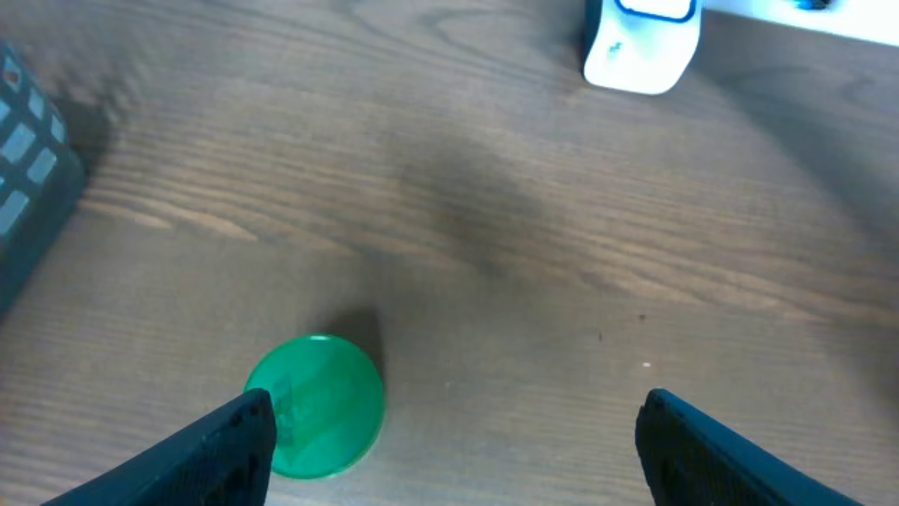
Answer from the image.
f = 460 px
Prompt: What's the sideways correction so the jaws line up with the green disc?
(A) 0.062 meters right
(B) 0.062 meters left
Response: (B) 0.062 meters left

Prompt: How much more must the gripper move forward for its fingers to be level with the green disc?
(A) 0.094 meters
(B) 0.149 meters
Response: (A) 0.094 meters

